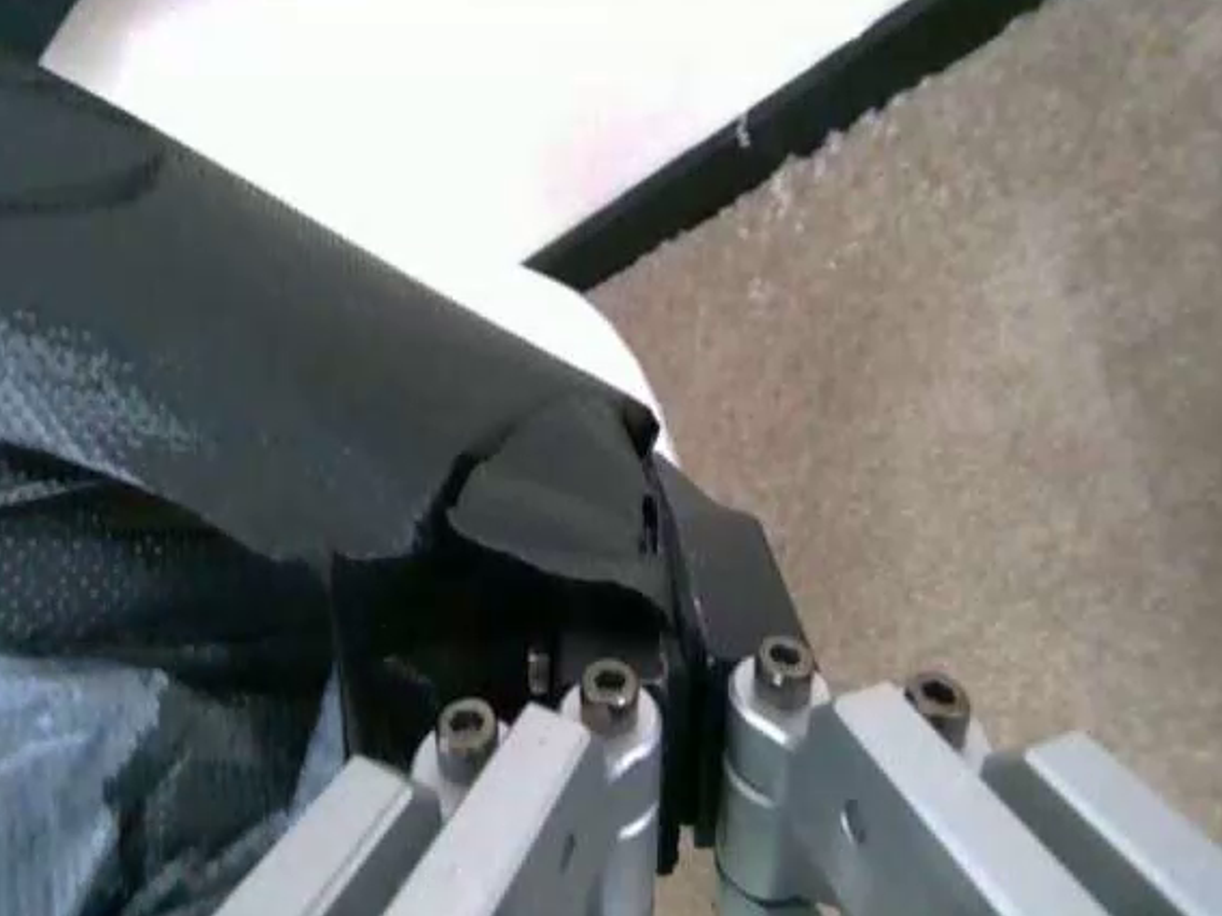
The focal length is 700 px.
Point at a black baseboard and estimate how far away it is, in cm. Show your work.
Pixel: (725, 164)
Edge pixels: (788, 84), (823, 139)
Span in the image = sqrt((823 - 788)^2 + (139 - 84)^2) = 65 px
Physical span ≈ 4.3 cm
Depth = focal length * physical span / span in the image = 700 * 4.3 / 65 = 46.3 cm
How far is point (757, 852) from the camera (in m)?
0.09
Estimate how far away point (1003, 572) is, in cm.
38.4
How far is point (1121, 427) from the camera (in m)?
0.37
